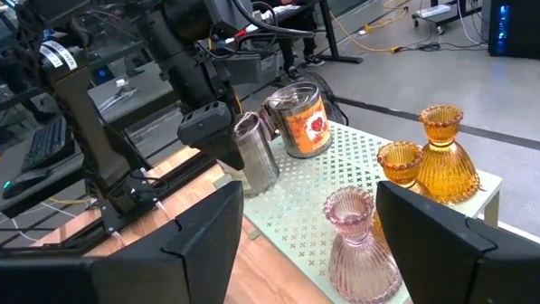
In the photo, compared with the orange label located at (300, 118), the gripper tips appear lower.
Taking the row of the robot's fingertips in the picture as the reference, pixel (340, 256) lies below it.
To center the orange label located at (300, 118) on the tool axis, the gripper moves 6mm right and 57mm down.
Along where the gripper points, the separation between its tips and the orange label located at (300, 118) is 294mm.
